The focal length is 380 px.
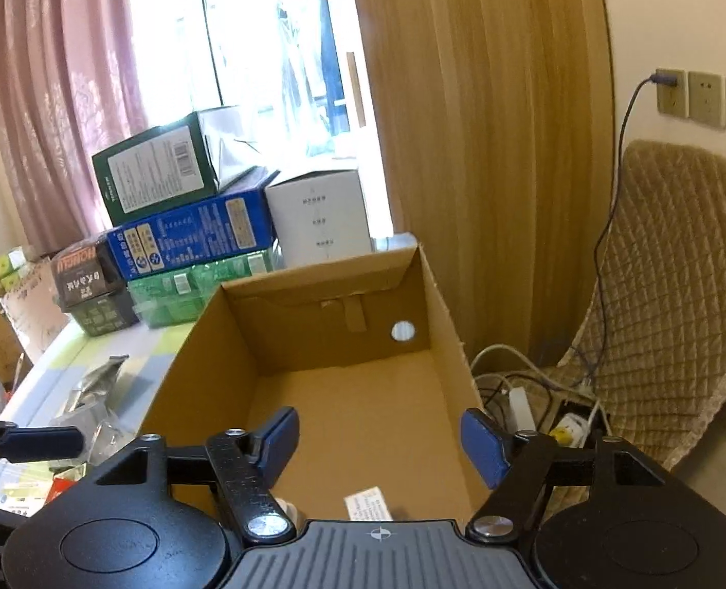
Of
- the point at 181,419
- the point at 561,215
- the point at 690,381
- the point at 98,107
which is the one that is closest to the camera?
the point at 181,419

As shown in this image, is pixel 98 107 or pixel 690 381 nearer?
pixel 690 381

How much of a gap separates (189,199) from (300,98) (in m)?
1.598

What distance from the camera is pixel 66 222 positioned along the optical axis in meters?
1.473

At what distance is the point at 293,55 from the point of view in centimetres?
170.5

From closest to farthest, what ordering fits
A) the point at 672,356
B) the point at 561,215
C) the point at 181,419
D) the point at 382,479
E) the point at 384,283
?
the point at 181,419 → the point at 382,479 → the point at 384,283 → the point at 672,356 → the point at 561,215

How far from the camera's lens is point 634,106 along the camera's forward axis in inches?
21.25

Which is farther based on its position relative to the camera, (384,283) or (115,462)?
(384,283)

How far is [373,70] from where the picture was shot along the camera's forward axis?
1.908 ft

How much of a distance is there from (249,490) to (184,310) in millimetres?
575

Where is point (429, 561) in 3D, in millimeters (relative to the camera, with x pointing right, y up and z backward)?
(10, -39, -47)

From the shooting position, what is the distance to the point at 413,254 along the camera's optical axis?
36.6 cm

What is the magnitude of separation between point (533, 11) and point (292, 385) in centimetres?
74.9

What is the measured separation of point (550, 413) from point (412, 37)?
74.1 cm

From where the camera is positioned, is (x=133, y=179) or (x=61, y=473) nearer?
(x=61, y=473)

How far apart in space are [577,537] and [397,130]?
67.7cm

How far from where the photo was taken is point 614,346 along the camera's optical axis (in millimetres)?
648

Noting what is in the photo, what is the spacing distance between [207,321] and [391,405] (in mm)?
195

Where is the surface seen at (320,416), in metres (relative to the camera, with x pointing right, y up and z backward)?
(-0.043, -0.122, -0.373)

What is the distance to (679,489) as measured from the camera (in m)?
0.050

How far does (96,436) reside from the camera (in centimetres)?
34.4

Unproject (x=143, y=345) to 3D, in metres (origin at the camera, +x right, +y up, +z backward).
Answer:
(-0.363, -0.078, -0.558)

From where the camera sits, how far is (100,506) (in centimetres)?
5.1
